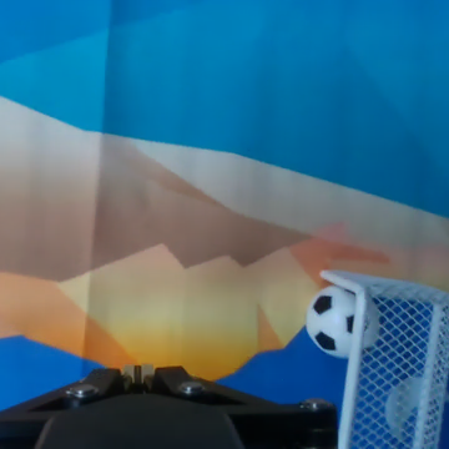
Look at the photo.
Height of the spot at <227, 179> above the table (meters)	0.000
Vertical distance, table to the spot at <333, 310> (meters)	0.027
